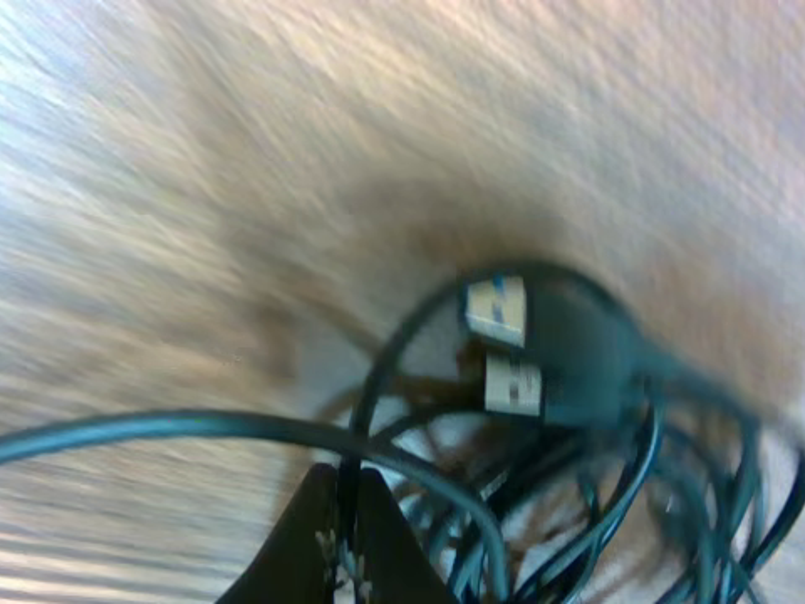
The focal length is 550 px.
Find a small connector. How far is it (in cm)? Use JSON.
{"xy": [495, 299], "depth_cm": 11.7}
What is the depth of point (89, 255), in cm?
8.7
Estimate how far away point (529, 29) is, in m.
0.10
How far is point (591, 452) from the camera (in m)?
0.14
